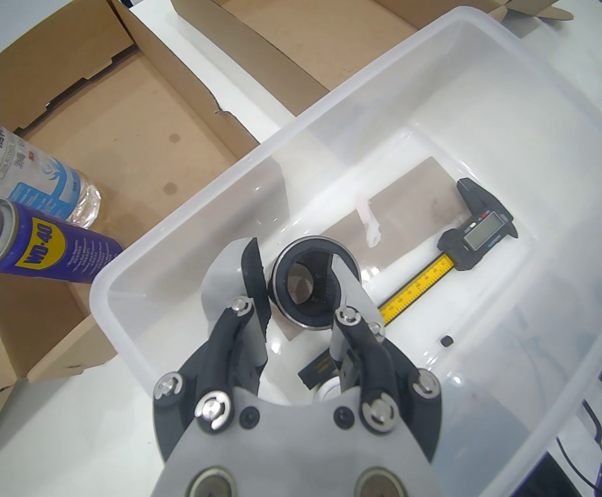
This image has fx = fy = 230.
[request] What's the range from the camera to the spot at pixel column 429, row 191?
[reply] 8.3in
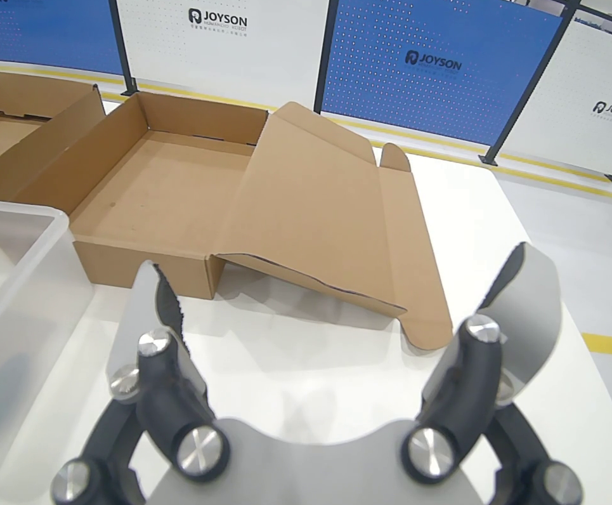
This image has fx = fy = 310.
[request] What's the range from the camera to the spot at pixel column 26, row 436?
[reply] 8.8in
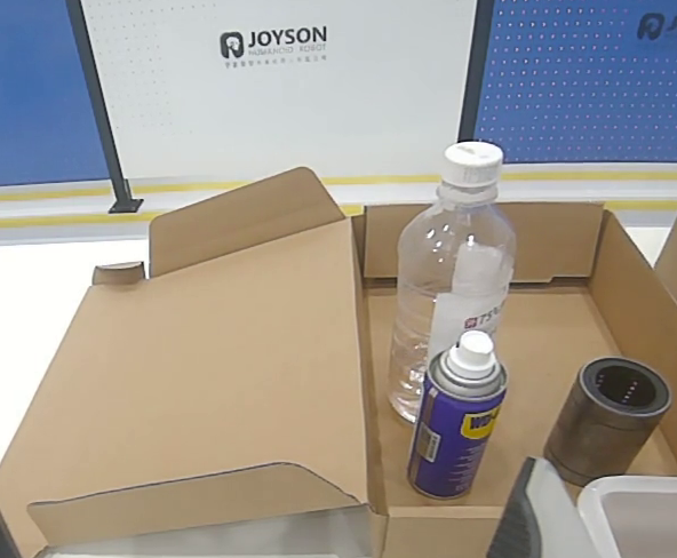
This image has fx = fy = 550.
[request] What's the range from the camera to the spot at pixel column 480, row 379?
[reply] 11.8in
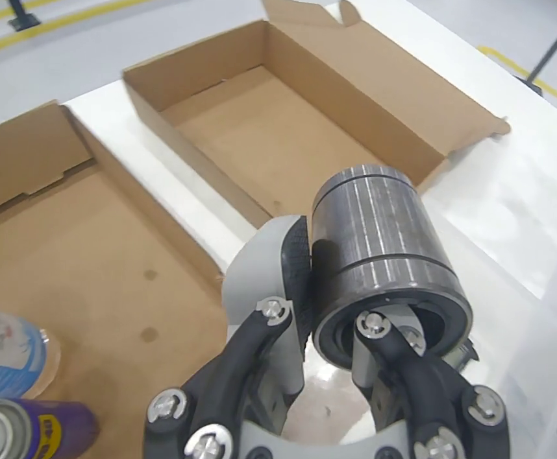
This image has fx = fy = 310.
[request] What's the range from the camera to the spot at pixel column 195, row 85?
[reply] 16.9in
